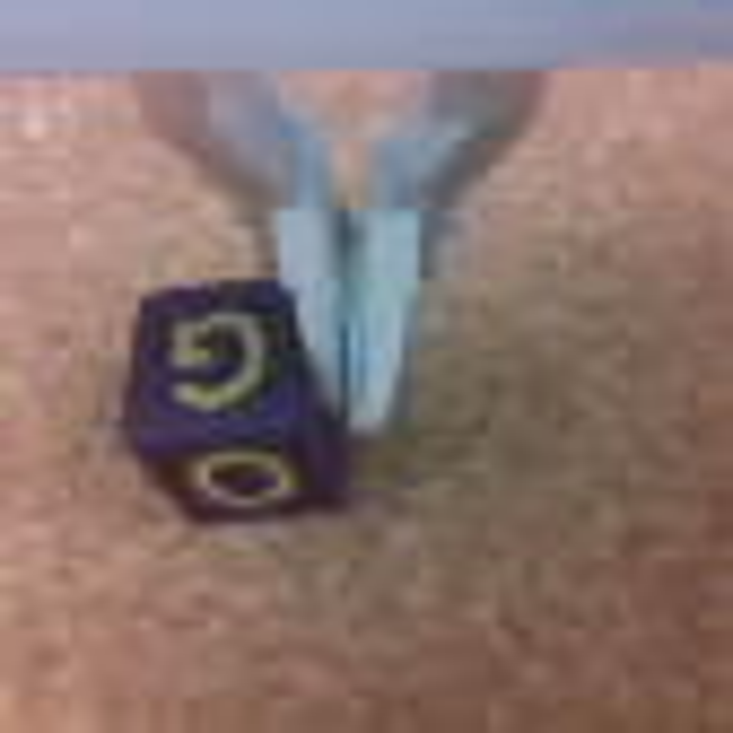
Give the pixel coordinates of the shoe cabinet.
I can't see the shoe cabinet here.
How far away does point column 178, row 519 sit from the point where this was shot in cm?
19.2cm
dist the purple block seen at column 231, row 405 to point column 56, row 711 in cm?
7.0cm
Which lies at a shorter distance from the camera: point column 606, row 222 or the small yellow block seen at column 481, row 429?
No small yellow block in view, so I can't say.
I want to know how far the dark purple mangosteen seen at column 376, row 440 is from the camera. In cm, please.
The camera can't see the dark purple mangosteen from here.
